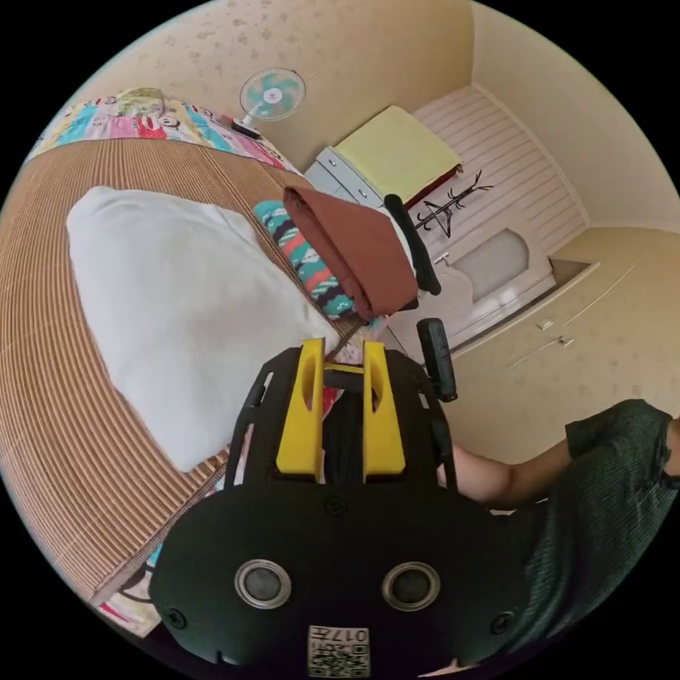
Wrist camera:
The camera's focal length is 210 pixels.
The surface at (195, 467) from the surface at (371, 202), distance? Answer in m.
About 2.16 m
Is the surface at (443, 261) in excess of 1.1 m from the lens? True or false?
True
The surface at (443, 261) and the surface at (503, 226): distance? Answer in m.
About 0.89 m
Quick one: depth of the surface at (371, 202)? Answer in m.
About 1.71 m
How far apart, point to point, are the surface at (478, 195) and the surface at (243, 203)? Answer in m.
About 2.58 m
